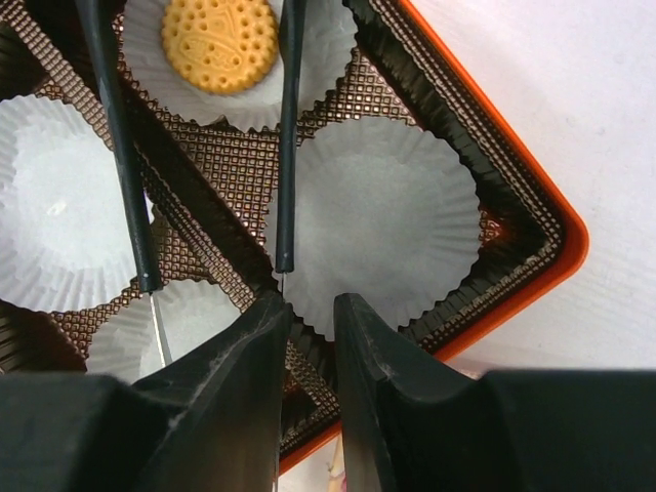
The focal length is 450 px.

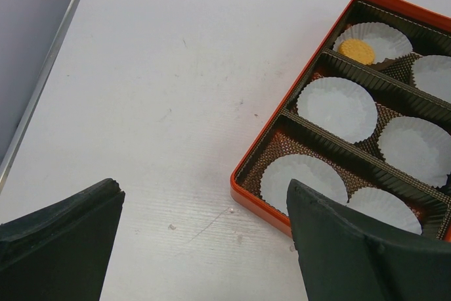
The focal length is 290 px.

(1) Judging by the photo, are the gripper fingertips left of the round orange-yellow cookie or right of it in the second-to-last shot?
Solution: Right
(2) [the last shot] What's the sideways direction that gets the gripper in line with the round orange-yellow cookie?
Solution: Right
